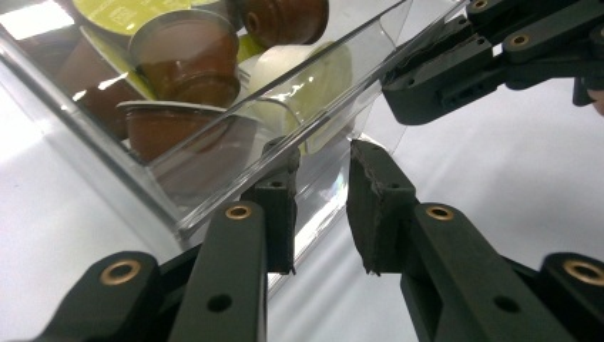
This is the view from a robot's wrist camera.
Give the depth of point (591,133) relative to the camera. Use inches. 10 inches from the camera.
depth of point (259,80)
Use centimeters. 13 centimeters.
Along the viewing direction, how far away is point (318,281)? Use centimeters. Close to 17 centimeters.
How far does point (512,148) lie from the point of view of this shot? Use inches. About 10 inches.
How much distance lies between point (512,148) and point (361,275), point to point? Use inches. That's roughly 7 inches.
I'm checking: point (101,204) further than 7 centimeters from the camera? yes
